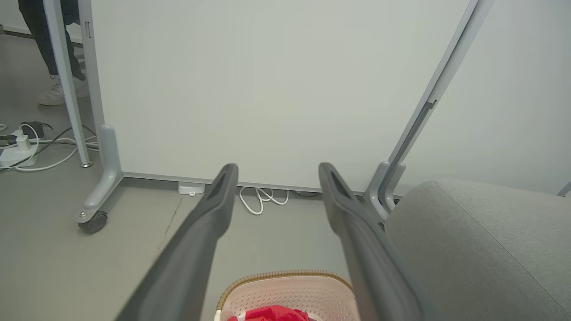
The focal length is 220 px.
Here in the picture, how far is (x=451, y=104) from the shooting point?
0.739m

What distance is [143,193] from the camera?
2.414 feet

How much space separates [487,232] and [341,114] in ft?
1.511

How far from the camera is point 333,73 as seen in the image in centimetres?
63.1

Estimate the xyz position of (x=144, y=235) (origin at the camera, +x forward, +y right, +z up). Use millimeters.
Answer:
(606, -400, -233)

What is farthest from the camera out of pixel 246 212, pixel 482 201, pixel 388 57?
pixel 246 212

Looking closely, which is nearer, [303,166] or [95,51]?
[95,51]

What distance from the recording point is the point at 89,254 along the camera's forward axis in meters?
0.525

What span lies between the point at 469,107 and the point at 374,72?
16.11 inches

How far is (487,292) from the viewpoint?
14.67 inches

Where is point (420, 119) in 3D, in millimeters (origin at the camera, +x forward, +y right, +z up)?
(761, 479, 121)

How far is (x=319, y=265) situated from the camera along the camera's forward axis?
655 millimetres

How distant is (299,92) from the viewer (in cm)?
64.6

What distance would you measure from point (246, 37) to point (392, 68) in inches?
17.17

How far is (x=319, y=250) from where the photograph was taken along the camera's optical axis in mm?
701

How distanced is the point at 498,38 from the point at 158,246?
46.35 inches

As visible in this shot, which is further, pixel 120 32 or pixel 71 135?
pixel 71 135

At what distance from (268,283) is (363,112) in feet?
1.856

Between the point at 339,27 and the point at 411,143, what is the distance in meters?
0.501

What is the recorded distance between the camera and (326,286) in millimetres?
473

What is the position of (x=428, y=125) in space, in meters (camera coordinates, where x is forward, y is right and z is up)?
(0.776, 0.518, 0.104)

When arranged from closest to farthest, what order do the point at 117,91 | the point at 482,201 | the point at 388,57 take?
the point at 482,201
the point at 117,91
the point at 388,57
